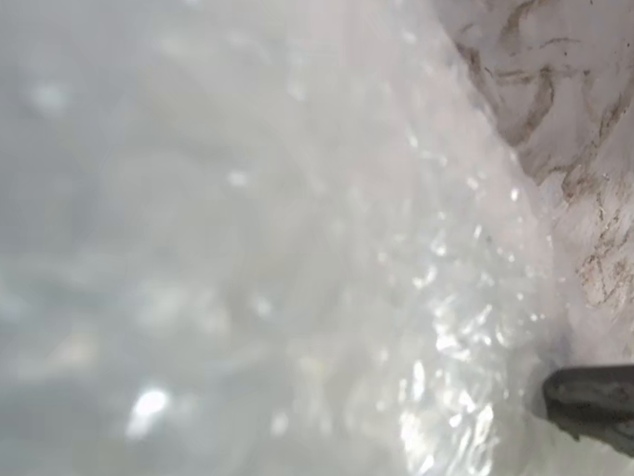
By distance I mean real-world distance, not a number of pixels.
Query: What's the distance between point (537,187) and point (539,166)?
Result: 0.3 inches
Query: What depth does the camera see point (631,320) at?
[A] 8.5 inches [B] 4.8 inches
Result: A
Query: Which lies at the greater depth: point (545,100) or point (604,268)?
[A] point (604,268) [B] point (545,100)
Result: A
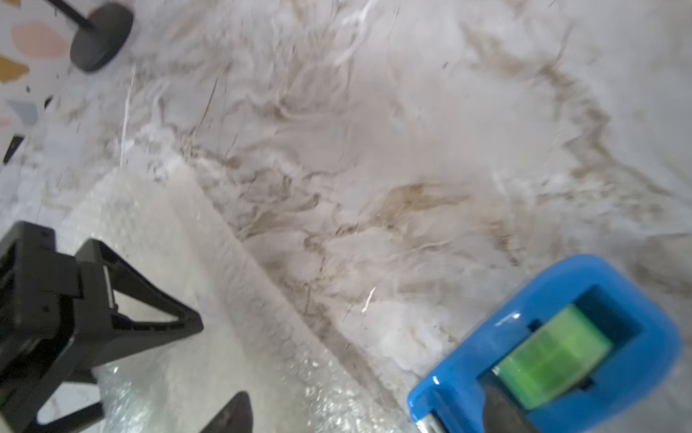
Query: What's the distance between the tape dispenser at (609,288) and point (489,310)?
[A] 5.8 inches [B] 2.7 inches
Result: B
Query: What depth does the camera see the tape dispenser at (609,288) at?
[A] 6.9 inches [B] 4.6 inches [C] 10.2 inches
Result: B
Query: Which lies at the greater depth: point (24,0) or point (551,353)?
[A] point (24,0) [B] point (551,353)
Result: A
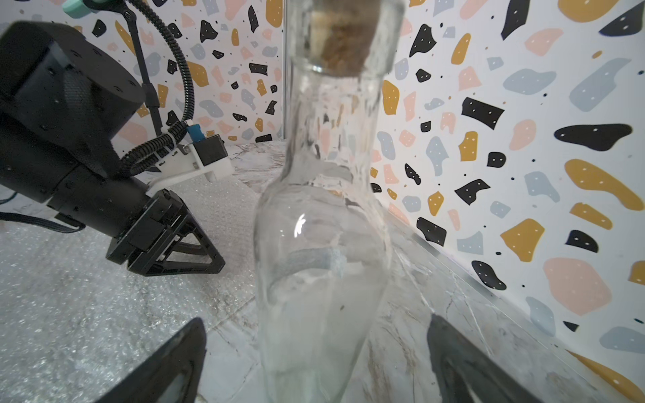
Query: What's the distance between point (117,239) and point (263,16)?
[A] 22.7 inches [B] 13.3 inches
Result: A
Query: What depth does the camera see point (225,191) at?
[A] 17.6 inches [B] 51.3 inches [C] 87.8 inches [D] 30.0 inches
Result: A
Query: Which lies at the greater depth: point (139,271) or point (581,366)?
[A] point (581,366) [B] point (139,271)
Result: A
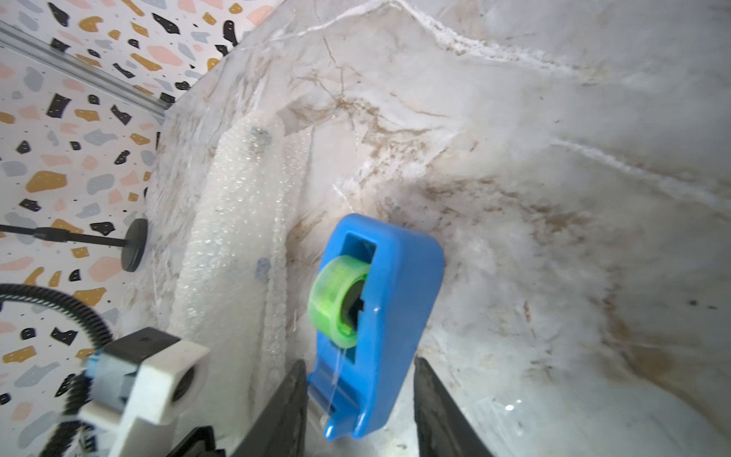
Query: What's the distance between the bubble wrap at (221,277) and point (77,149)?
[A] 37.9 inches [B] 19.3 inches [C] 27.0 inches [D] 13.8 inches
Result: C
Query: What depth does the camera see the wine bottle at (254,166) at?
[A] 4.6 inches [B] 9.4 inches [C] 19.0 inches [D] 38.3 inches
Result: B
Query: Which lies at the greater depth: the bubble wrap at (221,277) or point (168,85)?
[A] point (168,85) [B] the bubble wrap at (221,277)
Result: A
